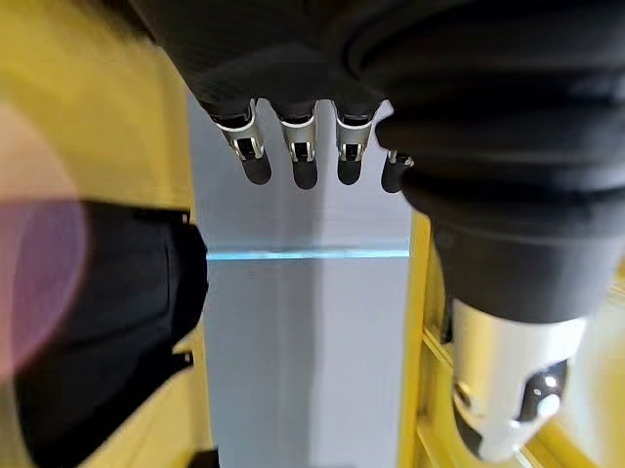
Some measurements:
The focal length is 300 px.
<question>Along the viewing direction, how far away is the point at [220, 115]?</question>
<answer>Approximately 0.124 m</answer>
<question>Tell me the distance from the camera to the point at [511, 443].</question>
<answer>Approximately 0.074 m</answer>
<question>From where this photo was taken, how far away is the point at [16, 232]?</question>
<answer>Approximately 0.151 m</answer>
